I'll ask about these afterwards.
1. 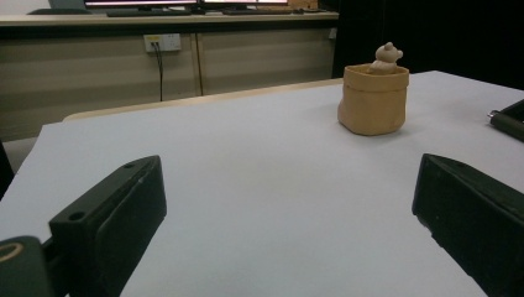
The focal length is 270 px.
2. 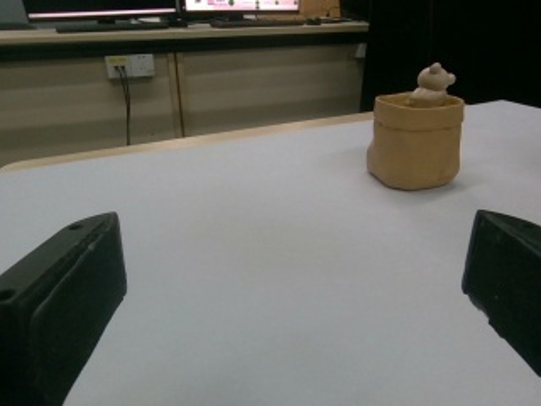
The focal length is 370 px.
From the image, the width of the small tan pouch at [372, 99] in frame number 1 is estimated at 8 cm.
